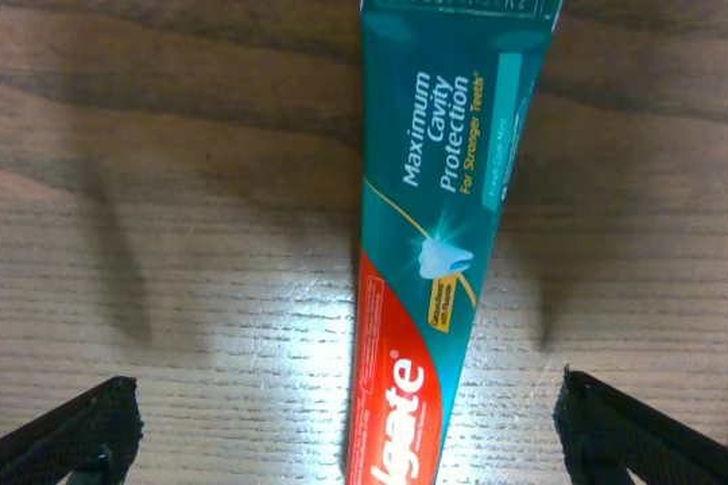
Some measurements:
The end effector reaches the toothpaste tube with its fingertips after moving 0.8 inches to the right, 2.7 inches up and 0.4 inches forward.
